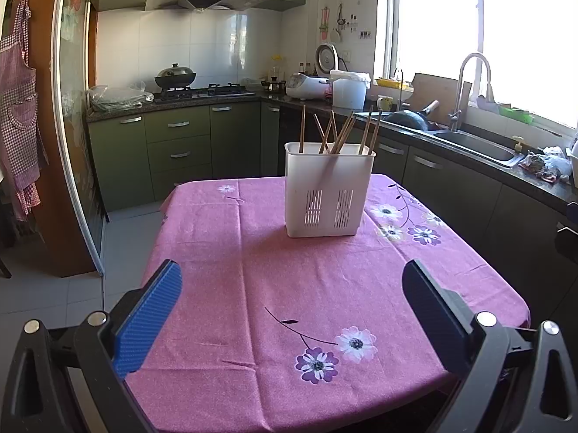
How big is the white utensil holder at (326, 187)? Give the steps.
Physical span ≈ 13.8 cm
Edges: (285, 189), (367, 189)
Span in the image = 367 - 285 = 82 px
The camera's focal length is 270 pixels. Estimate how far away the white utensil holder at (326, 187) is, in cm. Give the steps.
Depth = focal length × physical span / span in the image = 270 × 13.8 / 82 = 45.4 cm
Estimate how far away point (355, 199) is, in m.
0.451
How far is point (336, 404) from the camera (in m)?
0.204
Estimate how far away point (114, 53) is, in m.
1.623
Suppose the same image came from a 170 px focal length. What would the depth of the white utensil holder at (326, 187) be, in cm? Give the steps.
Depth = focal length × physical span / span in the image = 170 × 13.8 / 82 = 28.6 cm
